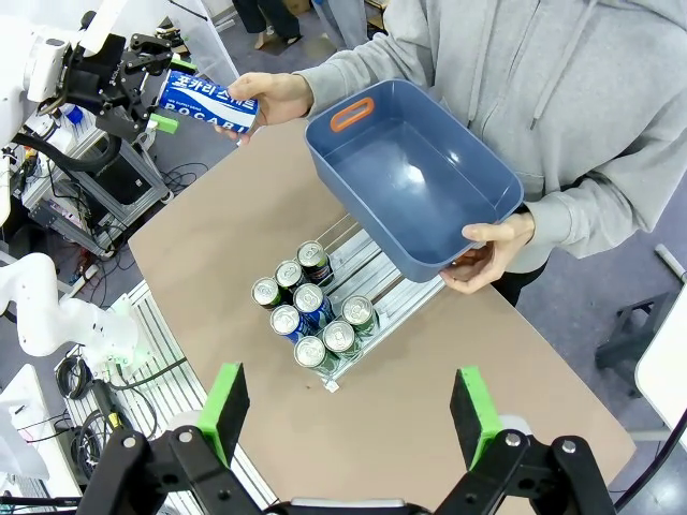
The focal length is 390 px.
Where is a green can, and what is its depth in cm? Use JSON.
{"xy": [311, 354], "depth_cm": 61.2}
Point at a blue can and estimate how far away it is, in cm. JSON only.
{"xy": [196, 97], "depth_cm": 43.6}
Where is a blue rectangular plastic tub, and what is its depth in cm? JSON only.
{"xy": [413, 176], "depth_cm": 59.6}
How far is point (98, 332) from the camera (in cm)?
84.1
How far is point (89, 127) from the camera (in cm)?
145.7
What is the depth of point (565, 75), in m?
0.391
